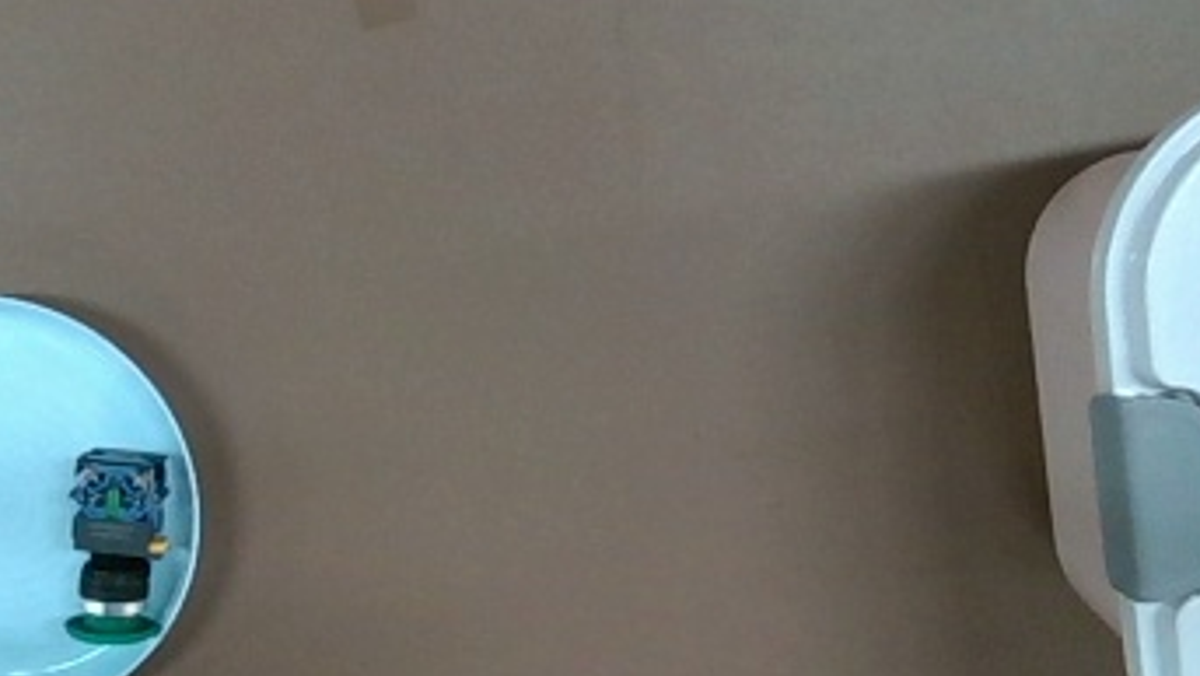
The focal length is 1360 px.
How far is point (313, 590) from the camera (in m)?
0.592
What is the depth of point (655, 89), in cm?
55.4
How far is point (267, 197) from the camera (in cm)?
57.0
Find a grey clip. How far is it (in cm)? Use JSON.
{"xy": [1163, 495], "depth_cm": 40.7}
